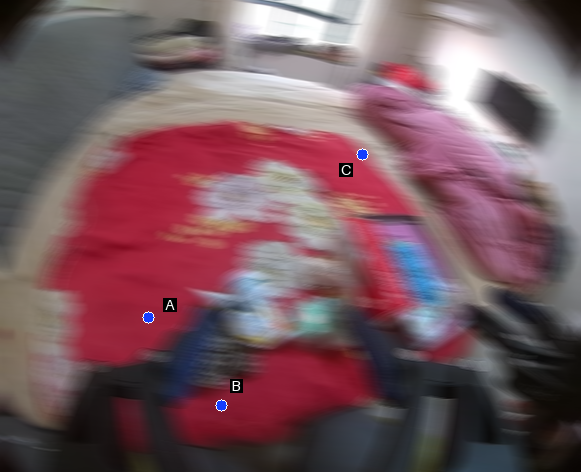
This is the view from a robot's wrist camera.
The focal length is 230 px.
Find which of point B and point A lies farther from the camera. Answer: Point A
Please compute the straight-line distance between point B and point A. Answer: 15.7 cm
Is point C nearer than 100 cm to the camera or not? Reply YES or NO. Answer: YES
